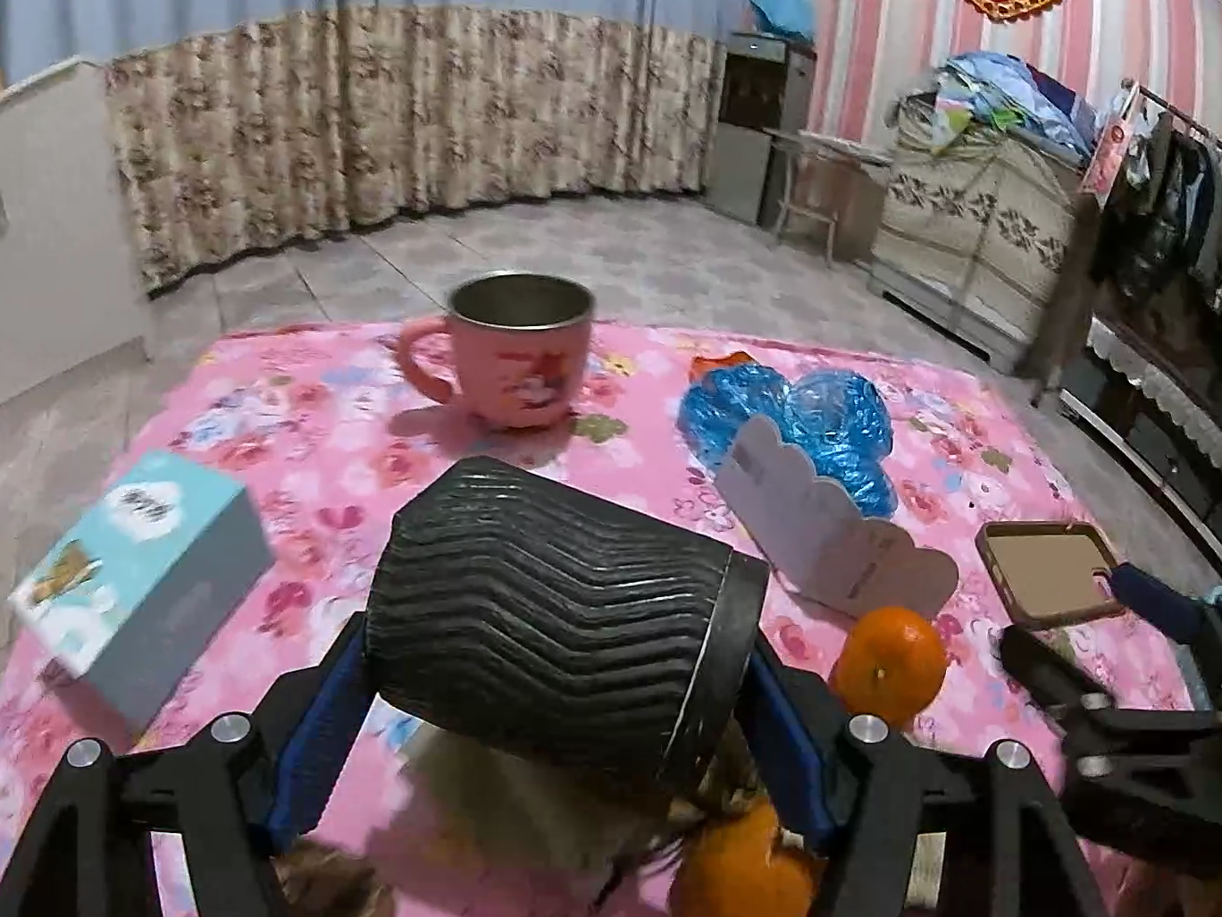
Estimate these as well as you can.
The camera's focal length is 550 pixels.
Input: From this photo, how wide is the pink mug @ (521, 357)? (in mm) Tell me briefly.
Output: For the pink mug @ (521, 357), the width is 99 millimeters.
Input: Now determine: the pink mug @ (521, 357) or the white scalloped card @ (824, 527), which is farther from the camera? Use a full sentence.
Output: For the pink mug @ (521, 357) versus the white scalloped card @ (824, 527), the deeper object is the pink mug.
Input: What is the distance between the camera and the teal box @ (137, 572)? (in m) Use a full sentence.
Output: Looking through the camera, the teal box @ (137, 572) is about 0.162 meters away.
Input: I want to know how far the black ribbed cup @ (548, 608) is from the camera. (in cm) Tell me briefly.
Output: The black ribbed cup @ (548, 608) sits 9.7 centimeters from the camera.
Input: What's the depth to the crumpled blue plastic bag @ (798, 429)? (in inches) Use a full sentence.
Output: From the lens, the crumpled blue plastic bag @ (798, 429) is about 10.0 inches away.
